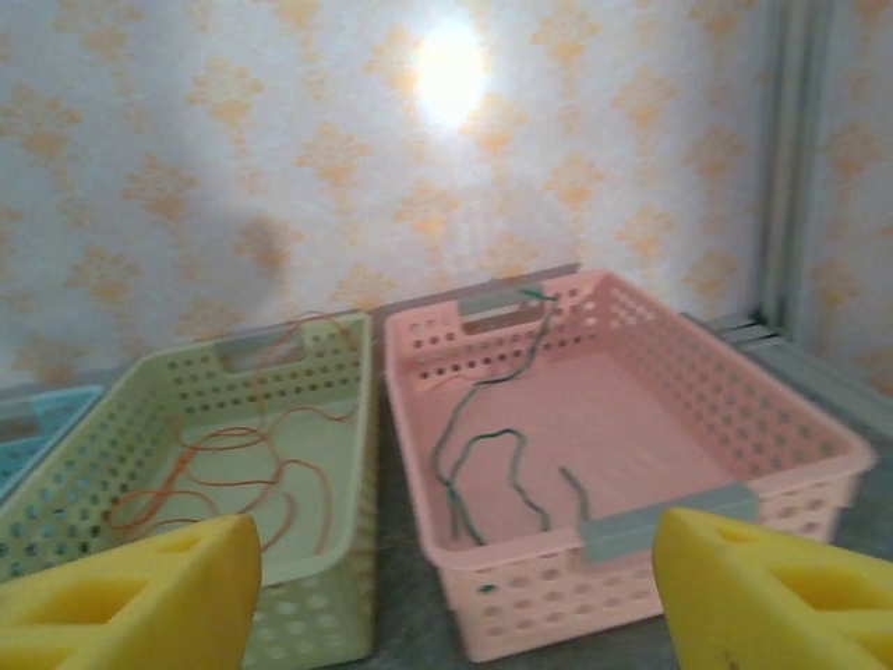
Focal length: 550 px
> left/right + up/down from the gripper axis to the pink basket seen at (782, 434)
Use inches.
right 7.1 and down 4.3
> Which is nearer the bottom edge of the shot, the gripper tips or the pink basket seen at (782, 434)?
the gripper tips
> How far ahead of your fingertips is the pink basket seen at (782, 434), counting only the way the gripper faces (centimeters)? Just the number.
17.3
